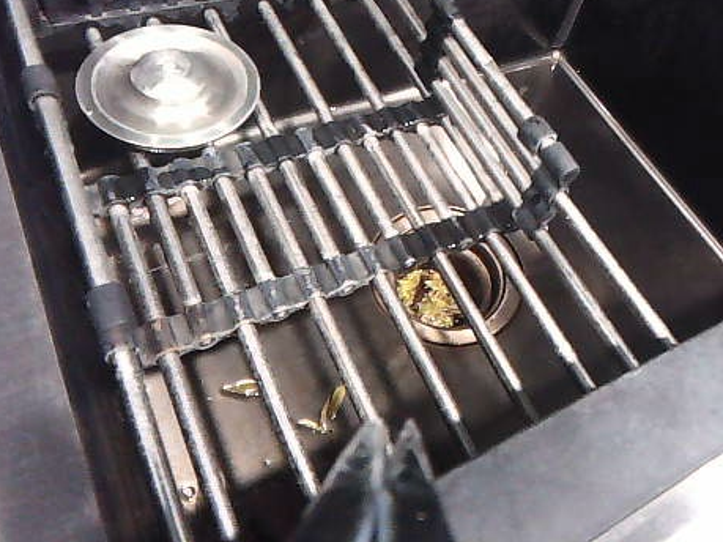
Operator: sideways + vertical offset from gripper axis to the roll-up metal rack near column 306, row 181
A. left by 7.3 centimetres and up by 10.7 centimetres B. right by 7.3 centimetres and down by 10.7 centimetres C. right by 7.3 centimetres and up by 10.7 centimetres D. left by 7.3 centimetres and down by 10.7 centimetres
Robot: D.
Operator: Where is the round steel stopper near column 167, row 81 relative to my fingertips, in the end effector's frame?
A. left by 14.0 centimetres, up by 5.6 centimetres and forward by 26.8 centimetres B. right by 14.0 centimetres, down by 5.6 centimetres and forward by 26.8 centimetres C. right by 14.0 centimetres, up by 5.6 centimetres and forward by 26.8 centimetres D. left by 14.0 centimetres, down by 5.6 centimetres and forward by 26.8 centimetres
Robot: D.
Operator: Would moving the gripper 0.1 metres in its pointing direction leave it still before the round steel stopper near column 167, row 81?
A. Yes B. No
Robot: A.
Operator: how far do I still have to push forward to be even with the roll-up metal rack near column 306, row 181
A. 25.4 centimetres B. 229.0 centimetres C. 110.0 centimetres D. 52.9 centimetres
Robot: A.
